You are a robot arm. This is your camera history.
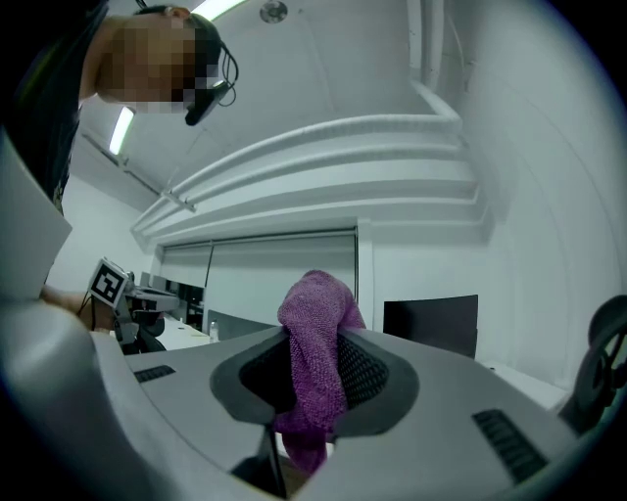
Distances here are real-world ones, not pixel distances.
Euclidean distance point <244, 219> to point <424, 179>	1.5 m
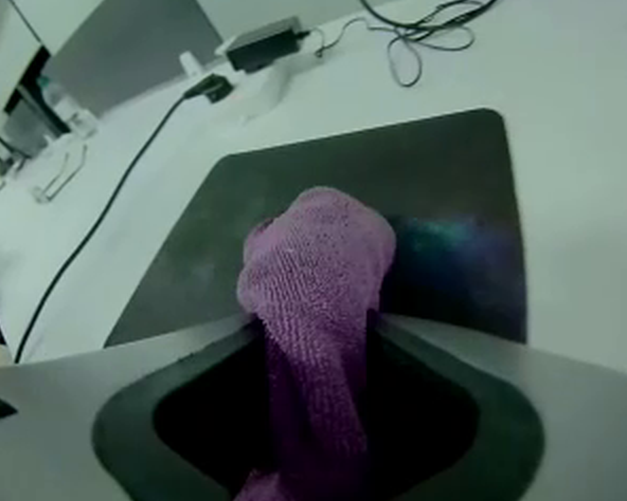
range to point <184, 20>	0.5 m
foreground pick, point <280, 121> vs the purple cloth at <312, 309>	the purple cloth at <312, 309>
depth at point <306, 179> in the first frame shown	1.1 m
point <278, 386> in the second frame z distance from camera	0.1 m
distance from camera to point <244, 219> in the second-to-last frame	1.3 m
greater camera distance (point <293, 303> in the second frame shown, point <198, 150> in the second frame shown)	point <198, 150> in the second frame shown
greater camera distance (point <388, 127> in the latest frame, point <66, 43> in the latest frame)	point <66, 43> in the latest frame
